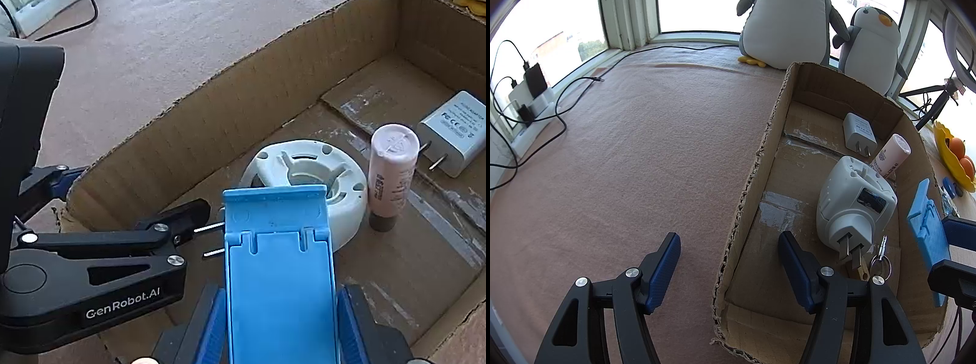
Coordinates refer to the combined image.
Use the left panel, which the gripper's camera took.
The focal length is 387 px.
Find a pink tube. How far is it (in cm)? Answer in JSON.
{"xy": [391, 175], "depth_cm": 15.6}
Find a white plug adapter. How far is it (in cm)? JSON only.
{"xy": [461, 131], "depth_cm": 20.1}
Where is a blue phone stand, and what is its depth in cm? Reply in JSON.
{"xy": [282, 312], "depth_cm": 11.7}
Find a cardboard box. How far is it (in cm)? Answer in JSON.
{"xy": [217, 82], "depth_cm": 20.3}
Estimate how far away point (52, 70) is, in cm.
9.8
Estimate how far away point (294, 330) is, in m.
0.12
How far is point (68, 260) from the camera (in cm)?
13.2
